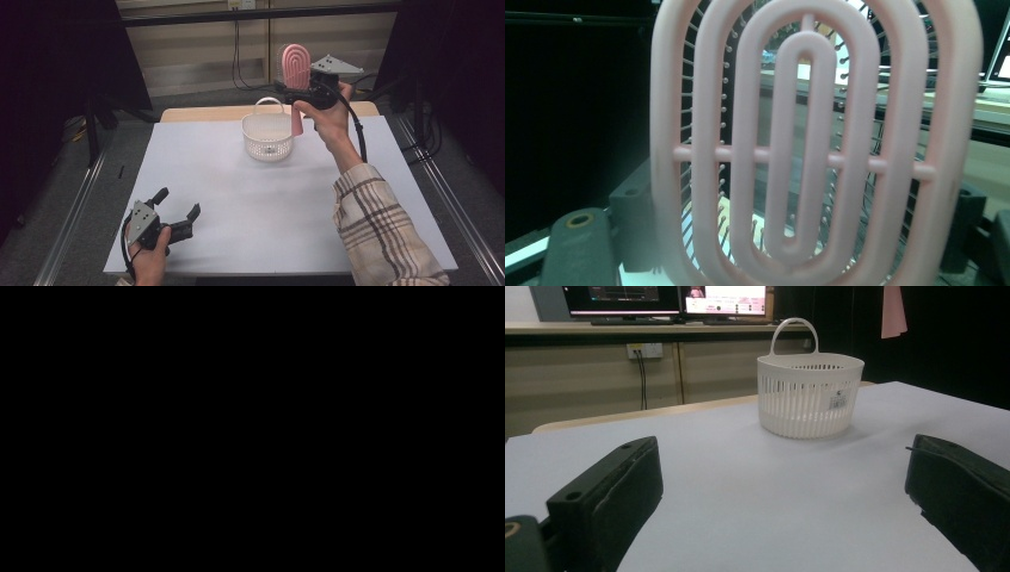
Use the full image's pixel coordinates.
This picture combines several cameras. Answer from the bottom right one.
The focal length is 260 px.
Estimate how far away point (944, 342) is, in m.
0.843
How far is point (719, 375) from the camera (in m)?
1.619
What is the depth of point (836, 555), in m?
0.196
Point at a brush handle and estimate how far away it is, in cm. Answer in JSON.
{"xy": [893, 312], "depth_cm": 32.4}
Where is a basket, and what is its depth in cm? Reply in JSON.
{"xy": [810, 393], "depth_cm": 33.5}
